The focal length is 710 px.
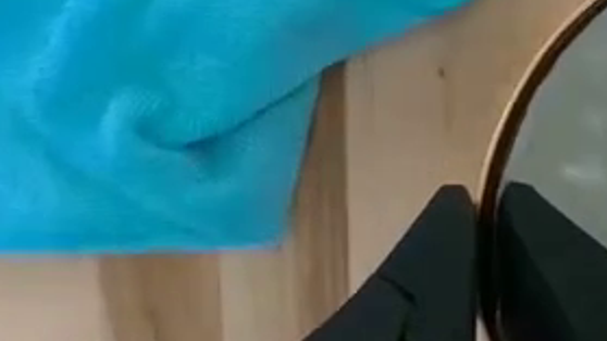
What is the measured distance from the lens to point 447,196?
0.10m

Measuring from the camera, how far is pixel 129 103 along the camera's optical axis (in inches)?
8.69

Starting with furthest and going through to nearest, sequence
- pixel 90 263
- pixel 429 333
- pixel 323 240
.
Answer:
1. pixel 90 263
2. pixel 323 240
3. pixel 429 333

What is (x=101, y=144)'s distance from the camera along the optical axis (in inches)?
9.04

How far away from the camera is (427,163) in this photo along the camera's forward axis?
0.22m

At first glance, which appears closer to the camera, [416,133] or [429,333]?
[429,333]

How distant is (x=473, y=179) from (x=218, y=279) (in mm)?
93

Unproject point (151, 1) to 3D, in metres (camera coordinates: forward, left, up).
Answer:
(0.214, 0.044, 0.050)

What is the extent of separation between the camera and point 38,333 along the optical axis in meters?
0.27

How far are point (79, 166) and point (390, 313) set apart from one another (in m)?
0.19

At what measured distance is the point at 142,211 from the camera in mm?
236

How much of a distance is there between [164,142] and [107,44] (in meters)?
0.03

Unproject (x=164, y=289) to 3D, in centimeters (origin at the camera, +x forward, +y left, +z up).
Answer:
(25.8, 4.6, -4.0)

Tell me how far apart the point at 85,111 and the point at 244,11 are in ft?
0.21

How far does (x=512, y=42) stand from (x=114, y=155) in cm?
12.6

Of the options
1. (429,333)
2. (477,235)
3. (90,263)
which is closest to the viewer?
(429,333)

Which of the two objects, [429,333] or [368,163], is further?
[368,163]

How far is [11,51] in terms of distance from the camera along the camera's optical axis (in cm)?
23.5

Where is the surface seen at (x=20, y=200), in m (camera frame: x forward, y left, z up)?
(0.247, 0.089, -0.009)

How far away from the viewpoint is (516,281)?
84mm

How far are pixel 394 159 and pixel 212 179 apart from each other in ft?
0.18

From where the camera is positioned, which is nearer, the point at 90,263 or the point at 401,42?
the point at 401,42

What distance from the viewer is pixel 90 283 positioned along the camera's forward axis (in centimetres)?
26.5
